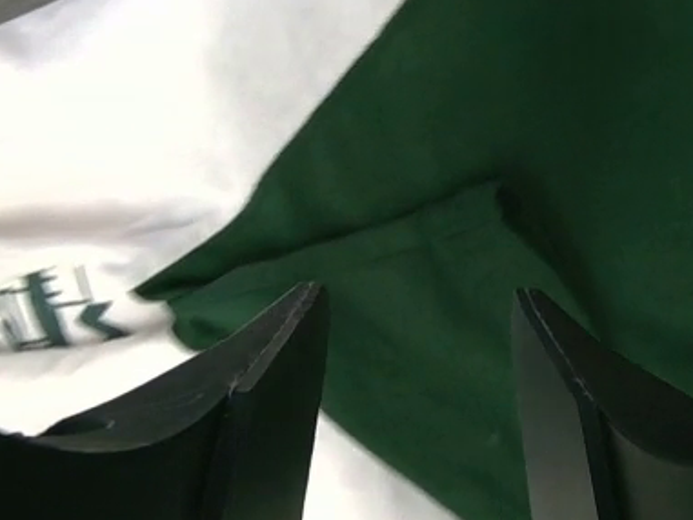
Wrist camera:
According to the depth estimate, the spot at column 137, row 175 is 26.7 cm from the camera.
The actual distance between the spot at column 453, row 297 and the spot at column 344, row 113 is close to 6.6 cm.
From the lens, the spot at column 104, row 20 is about 25.2 cm away.
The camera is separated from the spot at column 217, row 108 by 24.1 cm.
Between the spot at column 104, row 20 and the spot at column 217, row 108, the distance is 5.3 cm.
